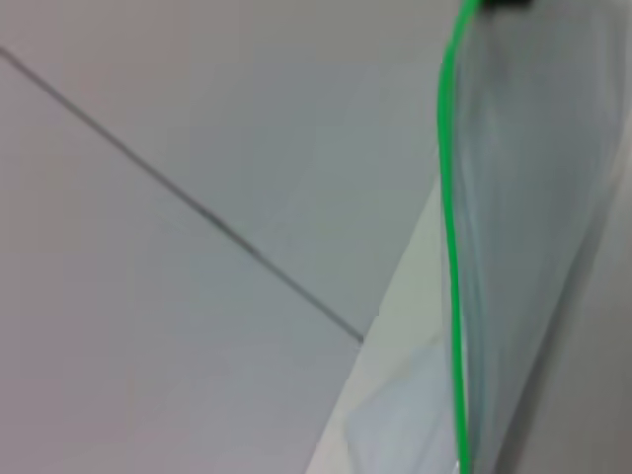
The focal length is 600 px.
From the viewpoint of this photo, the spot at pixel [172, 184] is 39.4 centimeters away.
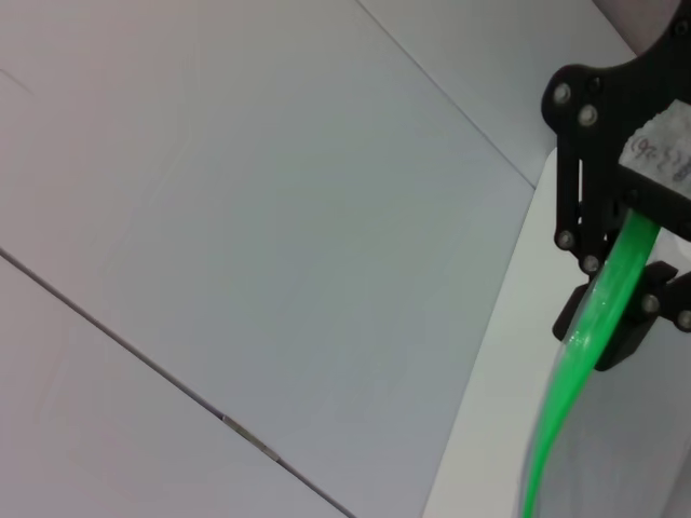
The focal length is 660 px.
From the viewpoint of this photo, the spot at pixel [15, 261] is 36.2 centimeters away.
